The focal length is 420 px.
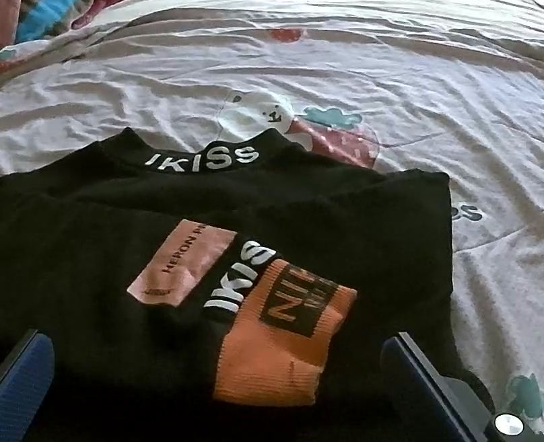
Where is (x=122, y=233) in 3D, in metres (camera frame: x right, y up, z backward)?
(-0.100, -0.008, -0.267)

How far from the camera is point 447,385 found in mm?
85

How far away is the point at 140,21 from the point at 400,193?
525mm

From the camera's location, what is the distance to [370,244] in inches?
9.83

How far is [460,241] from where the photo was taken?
0.265 meters

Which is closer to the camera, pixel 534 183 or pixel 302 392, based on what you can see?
pixel 302 392

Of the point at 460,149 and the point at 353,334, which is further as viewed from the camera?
the point at 460,149

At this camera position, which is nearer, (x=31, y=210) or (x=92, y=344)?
(x=92, y=344)

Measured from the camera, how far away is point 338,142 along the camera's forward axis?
1.153 feet

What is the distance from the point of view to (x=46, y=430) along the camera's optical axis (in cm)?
16.6

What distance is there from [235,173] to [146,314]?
0.467ft

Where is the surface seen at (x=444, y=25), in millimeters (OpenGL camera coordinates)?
(288, 312, -574)

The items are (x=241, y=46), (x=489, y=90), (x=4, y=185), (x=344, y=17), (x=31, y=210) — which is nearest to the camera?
(x=31, y=210)

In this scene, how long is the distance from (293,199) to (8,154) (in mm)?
320

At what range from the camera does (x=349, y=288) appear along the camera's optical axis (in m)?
0.223

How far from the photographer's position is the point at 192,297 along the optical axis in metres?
0.223

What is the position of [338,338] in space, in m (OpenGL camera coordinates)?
(0.035, -0.060, -0.206)

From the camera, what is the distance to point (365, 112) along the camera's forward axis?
38.7cm

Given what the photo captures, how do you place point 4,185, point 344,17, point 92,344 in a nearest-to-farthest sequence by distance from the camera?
point 92,344
point 4,185
point 344,17

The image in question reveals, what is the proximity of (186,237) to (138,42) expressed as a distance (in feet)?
1.390

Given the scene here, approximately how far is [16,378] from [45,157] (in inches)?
13.82

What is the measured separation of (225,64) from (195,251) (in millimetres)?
314

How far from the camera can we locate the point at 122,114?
417 mm
